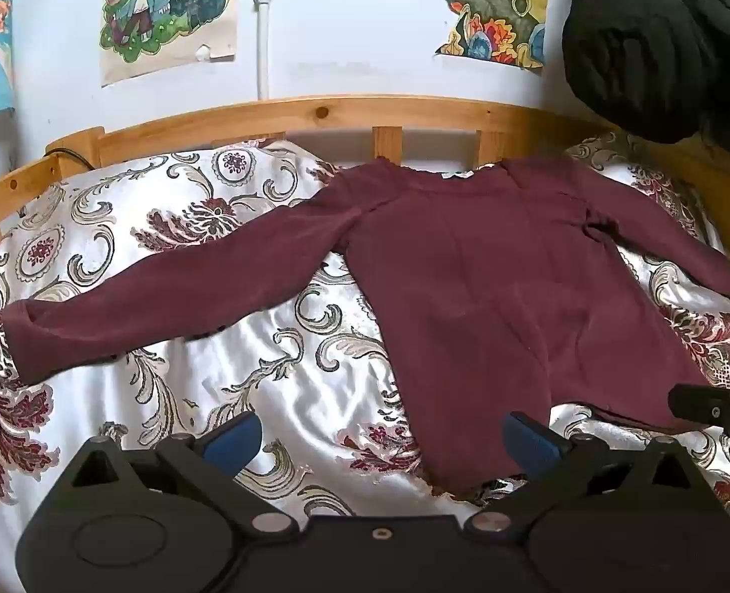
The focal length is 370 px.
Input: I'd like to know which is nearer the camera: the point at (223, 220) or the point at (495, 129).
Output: the point at (223, 220)
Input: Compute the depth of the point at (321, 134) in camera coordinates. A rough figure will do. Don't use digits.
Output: fifty-six centimetres
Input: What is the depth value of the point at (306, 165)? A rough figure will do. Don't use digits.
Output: fifty-four centimetres
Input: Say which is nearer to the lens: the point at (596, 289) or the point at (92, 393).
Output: the point at (92, 393)
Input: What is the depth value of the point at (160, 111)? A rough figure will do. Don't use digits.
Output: fifty-two centimetres
